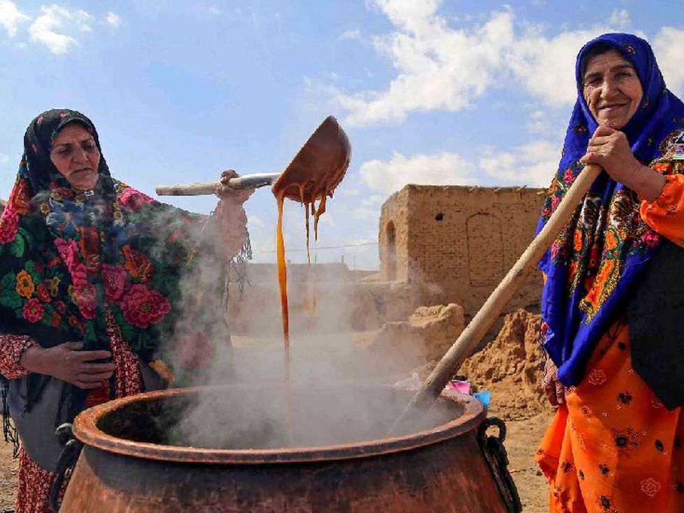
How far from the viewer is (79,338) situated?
87.3 inches

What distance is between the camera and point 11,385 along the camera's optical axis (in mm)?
2210

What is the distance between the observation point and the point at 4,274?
217cm

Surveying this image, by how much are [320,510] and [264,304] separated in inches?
518

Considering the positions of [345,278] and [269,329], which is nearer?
[269,329]

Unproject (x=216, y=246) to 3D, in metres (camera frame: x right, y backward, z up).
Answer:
(-0.55, -2.46, 0.05)

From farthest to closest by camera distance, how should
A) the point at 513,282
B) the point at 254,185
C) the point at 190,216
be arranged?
the point at 190,216 > the point at 254,185 > the point at 513,282

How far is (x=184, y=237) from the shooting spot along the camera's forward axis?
245 cm

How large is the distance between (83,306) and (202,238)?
550 millimetres

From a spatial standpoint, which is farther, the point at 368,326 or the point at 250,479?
the point at 368,326

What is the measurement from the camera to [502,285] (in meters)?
1.62

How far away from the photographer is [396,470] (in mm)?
1180

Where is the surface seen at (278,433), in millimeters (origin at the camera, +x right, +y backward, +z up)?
(-232, -2032, -646)

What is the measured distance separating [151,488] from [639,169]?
158 cm

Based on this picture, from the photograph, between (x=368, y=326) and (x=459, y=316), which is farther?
(x=368, y=326)

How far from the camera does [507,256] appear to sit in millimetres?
14879

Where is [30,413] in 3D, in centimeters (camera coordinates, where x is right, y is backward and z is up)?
(-120, -217, -61)

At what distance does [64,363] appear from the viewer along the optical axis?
208 cm

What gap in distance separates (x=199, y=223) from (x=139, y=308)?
0.45 m

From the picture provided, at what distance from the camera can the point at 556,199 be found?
208 cm

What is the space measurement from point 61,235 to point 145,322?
47 cm

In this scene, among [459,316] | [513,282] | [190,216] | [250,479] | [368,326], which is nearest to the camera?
[250,479]

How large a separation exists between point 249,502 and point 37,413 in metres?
1.46
